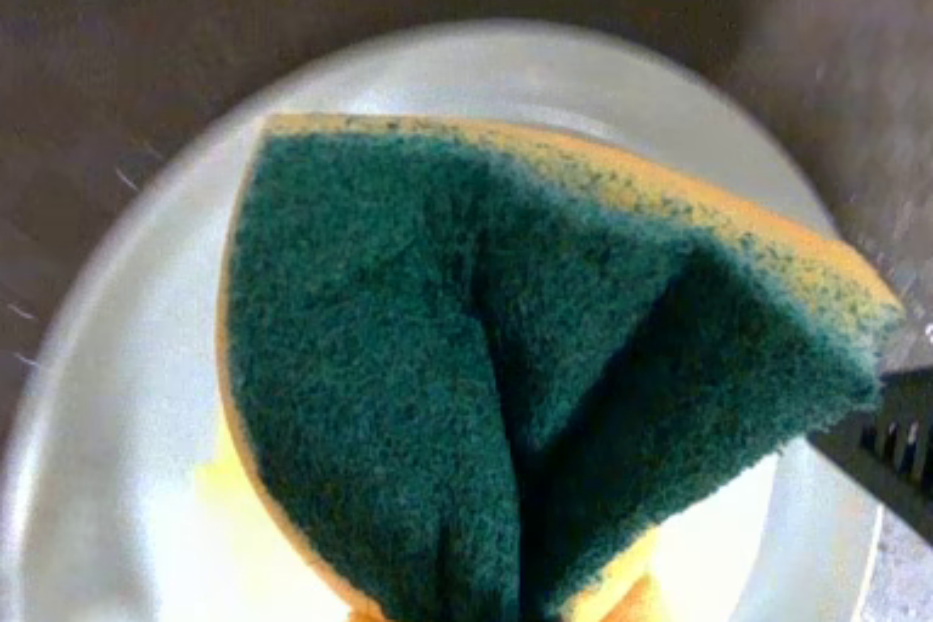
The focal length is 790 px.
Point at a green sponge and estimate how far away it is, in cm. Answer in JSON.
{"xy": [535, 331], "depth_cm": 8.7}
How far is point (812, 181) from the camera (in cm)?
20.6
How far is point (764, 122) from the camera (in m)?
0.197
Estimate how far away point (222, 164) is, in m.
0.144
